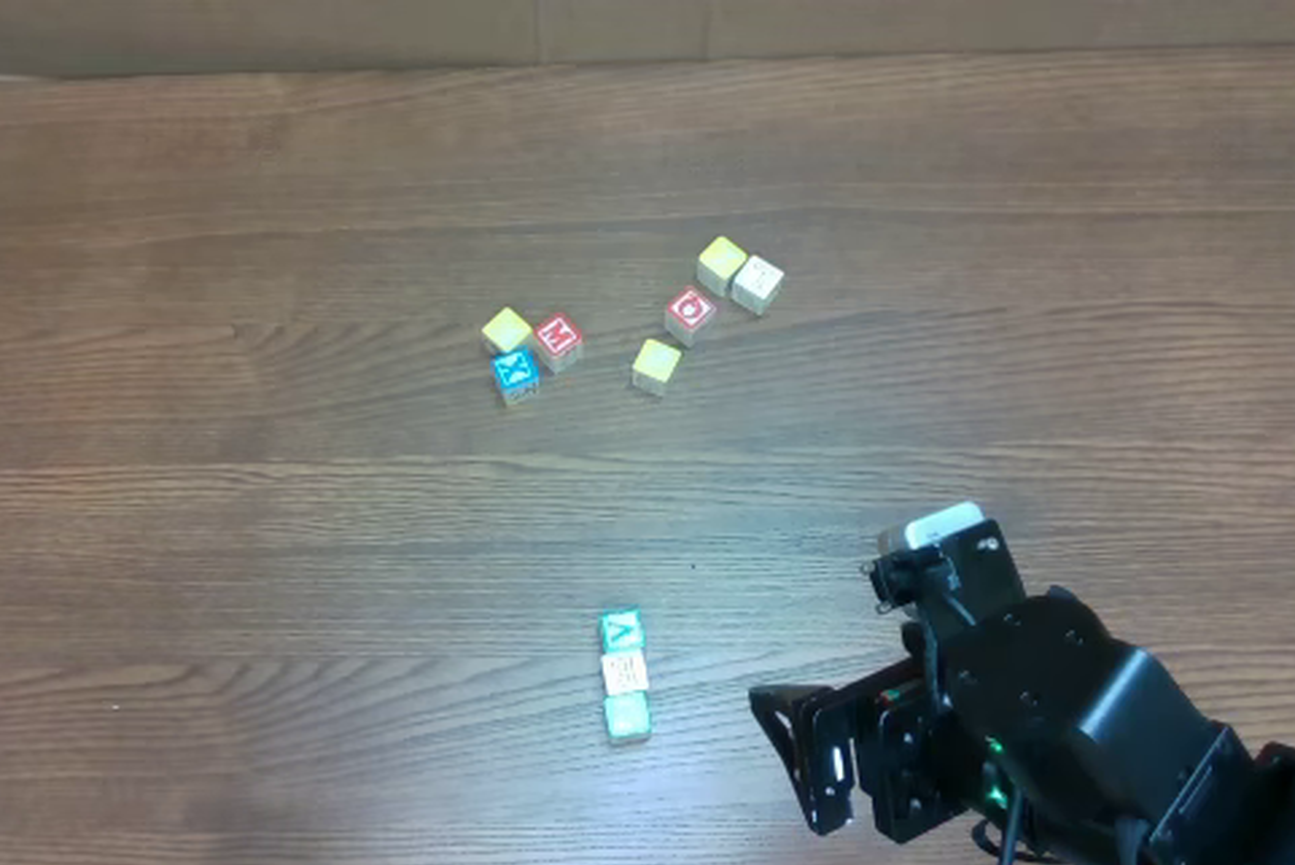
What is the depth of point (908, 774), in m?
0.52
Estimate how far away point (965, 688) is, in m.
0.42
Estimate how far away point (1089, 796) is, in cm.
41.9
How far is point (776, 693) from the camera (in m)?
0.57
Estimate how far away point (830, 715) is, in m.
0.52
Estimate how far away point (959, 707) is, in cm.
42.1
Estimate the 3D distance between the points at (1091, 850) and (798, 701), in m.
0.13
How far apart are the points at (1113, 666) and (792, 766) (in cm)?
20.2
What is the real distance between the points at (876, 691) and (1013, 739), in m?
0.12
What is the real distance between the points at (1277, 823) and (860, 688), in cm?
16.8
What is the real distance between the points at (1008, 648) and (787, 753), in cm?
17.1
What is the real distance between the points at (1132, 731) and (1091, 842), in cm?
7.8
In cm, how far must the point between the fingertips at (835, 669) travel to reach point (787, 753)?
6.6
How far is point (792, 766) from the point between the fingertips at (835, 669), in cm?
7.2
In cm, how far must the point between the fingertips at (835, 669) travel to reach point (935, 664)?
9.1
